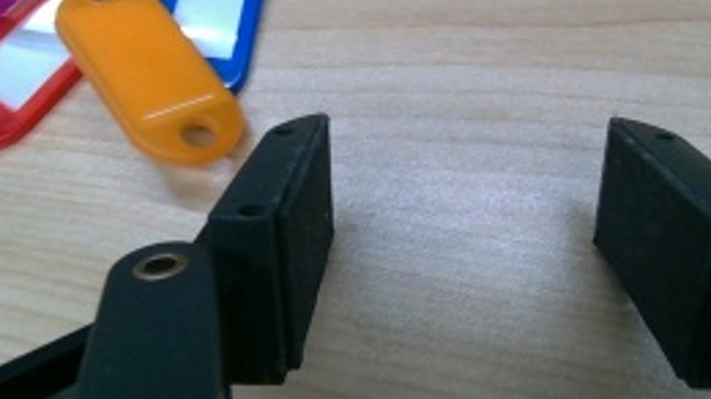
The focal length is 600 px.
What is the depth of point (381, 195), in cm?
11.7
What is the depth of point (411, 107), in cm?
12.6
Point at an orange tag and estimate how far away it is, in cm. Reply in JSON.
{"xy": [170, 102], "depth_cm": 11.3}
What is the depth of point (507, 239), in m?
0.112
